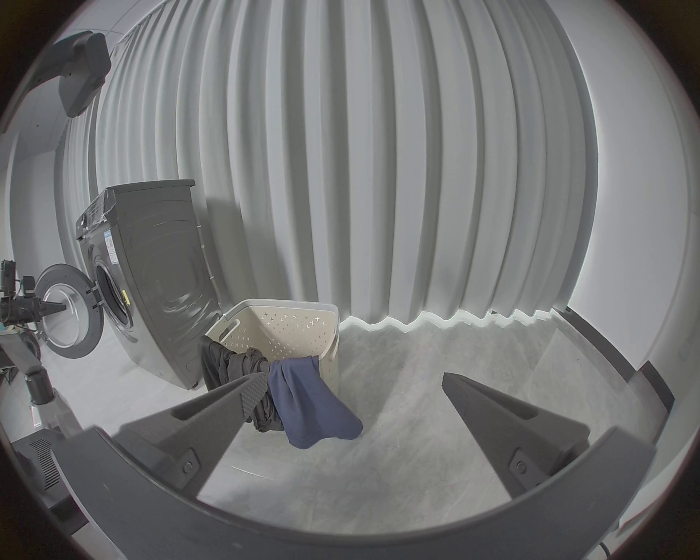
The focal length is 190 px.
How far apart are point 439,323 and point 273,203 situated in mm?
1133

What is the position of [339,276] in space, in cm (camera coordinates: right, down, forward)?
(-5.6, -1.3, 95.4)

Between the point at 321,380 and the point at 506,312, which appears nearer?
the point at 321,380

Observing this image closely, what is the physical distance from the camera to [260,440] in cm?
47.9

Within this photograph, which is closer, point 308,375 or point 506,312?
point 308,375

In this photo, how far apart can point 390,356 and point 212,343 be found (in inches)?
28.81

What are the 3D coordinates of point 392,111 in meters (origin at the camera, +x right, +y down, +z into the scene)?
(0.177, -0.713, 0.629)

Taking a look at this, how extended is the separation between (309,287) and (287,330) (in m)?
0.356

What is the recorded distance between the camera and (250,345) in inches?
26.11

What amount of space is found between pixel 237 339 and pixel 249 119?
0.967 m

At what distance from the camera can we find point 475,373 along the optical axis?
69.5 centimetres

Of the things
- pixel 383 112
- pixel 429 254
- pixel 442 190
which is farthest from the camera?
pixel 429 254

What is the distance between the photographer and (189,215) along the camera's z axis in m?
0.637

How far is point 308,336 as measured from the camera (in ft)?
2.224

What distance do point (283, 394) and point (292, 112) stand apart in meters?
1.018

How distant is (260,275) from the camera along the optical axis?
0.970m

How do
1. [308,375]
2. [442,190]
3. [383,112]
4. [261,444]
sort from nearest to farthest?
[308,375] → [261,444] → [383,112] → [442,190]

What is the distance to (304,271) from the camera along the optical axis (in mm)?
955

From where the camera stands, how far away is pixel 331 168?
0.726m

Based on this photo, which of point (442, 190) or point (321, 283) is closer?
point (442, 190)

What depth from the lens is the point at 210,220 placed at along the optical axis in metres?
0.832

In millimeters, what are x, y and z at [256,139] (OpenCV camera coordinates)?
(-447, -663, 715)

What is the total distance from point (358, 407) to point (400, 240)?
2.430 ft
